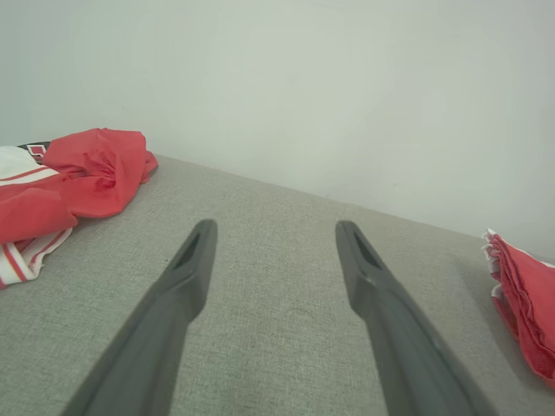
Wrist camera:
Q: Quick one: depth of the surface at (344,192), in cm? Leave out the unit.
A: 64.0
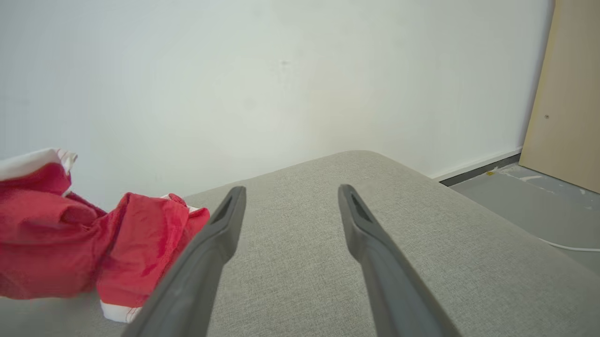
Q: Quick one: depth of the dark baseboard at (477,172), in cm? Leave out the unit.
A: 86.7
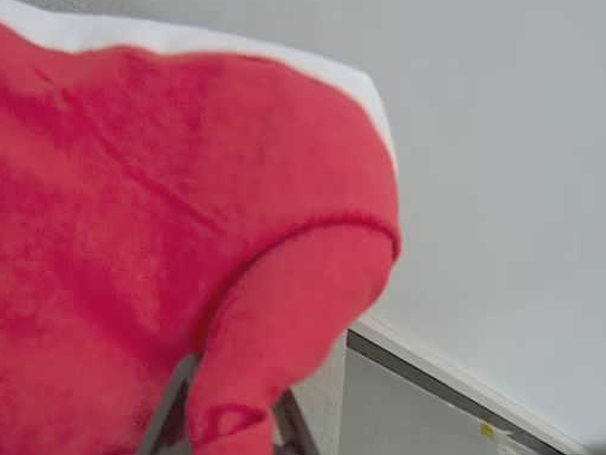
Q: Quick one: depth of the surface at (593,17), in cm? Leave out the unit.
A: 37.7
